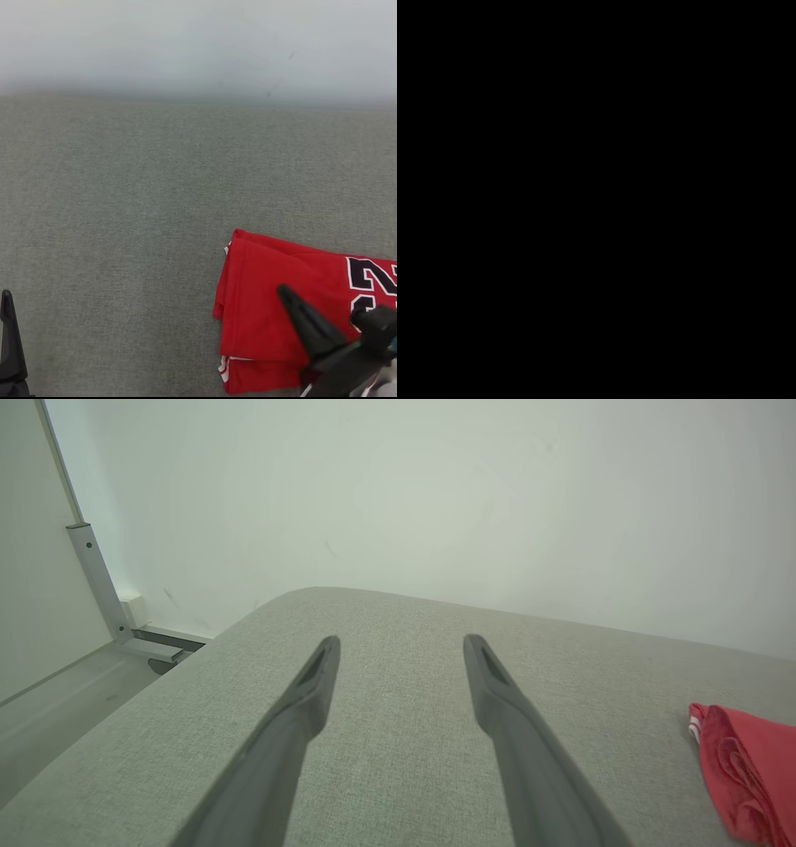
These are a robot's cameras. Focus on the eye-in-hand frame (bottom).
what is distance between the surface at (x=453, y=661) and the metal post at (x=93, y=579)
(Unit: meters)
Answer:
0.872 m.
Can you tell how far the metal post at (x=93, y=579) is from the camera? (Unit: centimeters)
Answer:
68.1 cm.
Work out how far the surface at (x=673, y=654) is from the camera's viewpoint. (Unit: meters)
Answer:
0.386 m.
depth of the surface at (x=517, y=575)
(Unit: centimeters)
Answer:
60.9 cm.
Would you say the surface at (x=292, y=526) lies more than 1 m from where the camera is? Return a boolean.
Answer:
False
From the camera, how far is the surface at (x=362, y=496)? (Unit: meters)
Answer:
0.596 m.
